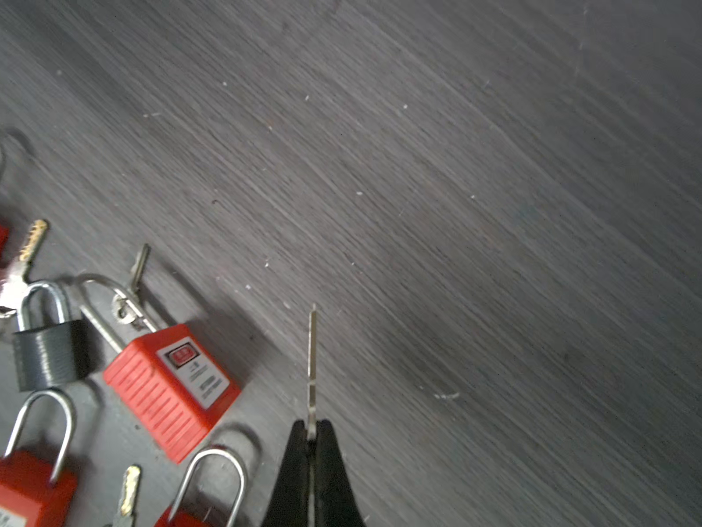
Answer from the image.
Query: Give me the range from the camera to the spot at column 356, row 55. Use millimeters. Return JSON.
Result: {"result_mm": 155}
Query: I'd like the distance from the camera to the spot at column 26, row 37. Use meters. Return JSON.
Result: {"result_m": 0.141}
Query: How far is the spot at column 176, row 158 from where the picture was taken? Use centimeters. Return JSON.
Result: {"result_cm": 14.6}
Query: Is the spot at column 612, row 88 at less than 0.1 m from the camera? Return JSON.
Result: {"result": false}
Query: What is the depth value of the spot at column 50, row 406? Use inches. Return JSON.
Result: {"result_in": 5.4}
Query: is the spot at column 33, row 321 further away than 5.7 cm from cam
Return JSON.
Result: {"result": true}
